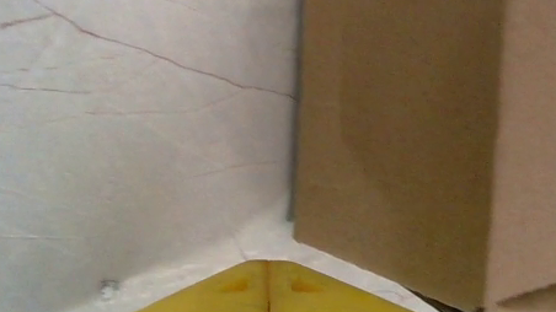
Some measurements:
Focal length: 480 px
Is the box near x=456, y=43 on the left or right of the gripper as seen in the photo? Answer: right
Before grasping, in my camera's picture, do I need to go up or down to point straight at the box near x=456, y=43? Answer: up
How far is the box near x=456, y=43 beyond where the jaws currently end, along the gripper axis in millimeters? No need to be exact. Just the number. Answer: 14
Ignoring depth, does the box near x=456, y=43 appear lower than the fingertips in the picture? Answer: no
